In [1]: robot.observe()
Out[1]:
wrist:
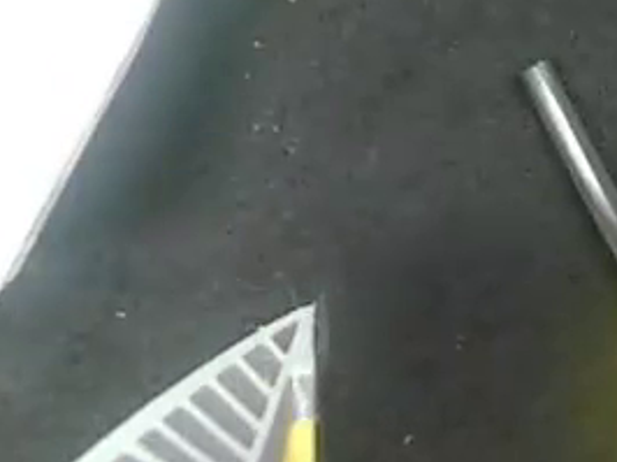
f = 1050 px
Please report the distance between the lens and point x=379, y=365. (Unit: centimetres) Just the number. 14.3
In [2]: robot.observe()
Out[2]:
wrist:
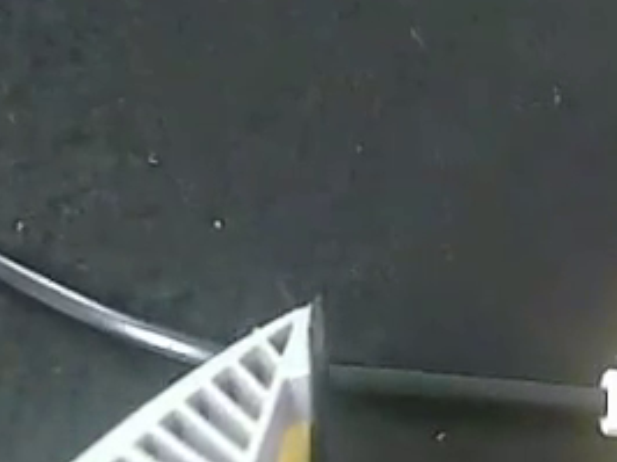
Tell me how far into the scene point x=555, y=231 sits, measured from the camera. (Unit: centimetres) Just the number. 22.1
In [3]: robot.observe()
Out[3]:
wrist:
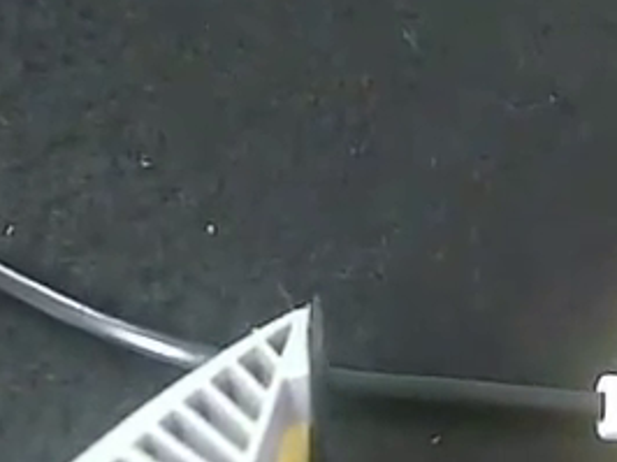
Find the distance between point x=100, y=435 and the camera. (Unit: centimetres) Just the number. 18.6
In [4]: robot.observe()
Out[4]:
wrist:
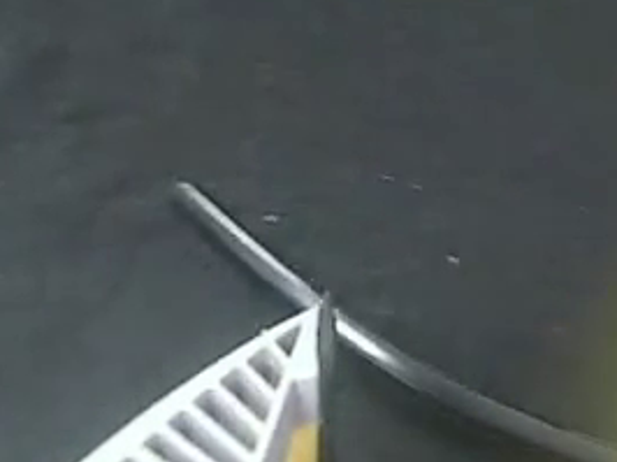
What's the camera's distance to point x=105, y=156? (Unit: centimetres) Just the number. 20.2
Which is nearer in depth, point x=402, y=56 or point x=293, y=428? point x=293, y=428
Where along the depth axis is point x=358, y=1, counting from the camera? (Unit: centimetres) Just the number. 22.5
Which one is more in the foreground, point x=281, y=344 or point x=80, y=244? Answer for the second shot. point x=281, y=344
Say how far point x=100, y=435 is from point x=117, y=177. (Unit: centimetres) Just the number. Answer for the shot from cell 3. 4.9
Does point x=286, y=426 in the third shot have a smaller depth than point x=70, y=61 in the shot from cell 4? Yes
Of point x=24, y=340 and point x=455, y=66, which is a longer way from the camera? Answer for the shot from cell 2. point x=455, y=66
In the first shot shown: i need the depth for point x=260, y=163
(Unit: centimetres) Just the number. 13.8
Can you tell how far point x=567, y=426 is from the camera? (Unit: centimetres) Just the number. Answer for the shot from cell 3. 20.0
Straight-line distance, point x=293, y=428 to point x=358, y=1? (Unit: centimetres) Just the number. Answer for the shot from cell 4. 13.1
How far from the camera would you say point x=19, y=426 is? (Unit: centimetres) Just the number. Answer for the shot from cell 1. 14.4
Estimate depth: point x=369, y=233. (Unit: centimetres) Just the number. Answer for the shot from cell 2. 21.0
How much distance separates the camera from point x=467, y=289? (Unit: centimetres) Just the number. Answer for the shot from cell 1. 14.1
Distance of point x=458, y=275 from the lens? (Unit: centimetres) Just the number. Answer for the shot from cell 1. 14.1
